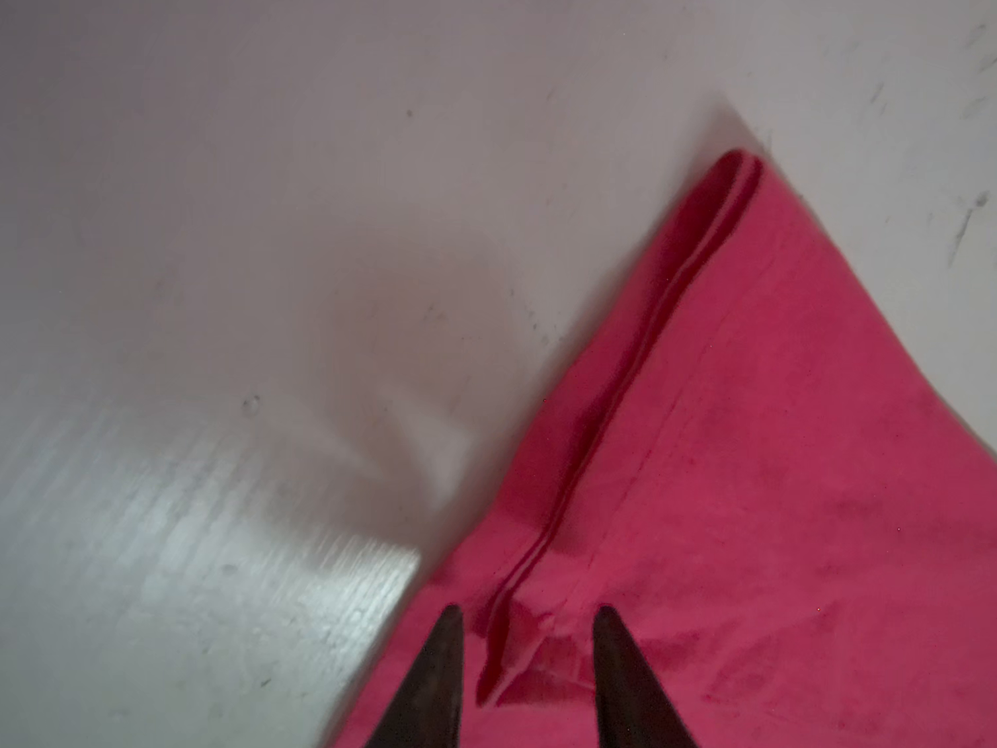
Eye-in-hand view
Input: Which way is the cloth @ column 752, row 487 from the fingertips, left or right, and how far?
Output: Right 6.6 centimetres
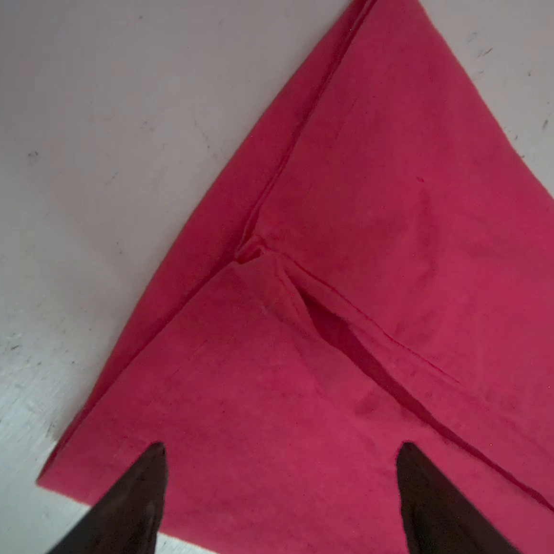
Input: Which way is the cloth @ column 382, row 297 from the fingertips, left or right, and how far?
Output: Right 5.1 centimetres
